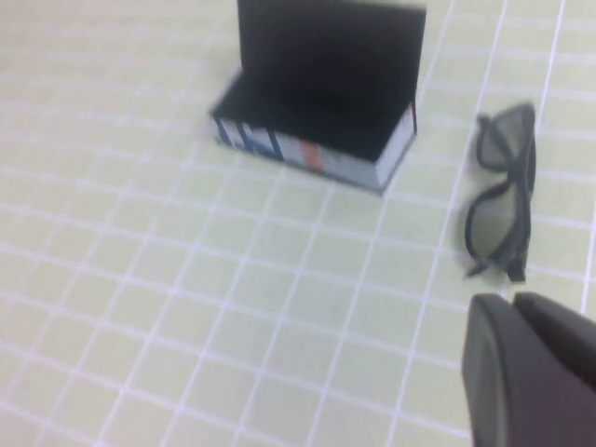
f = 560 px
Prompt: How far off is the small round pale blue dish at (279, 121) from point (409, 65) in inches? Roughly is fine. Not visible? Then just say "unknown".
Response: unknown

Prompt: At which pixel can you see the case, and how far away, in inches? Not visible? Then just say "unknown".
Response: (321, 88), 19 inches

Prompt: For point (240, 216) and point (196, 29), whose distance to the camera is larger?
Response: Point (196, 29)

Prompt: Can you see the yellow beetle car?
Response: Nope

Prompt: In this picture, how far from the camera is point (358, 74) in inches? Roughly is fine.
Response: 18 inches

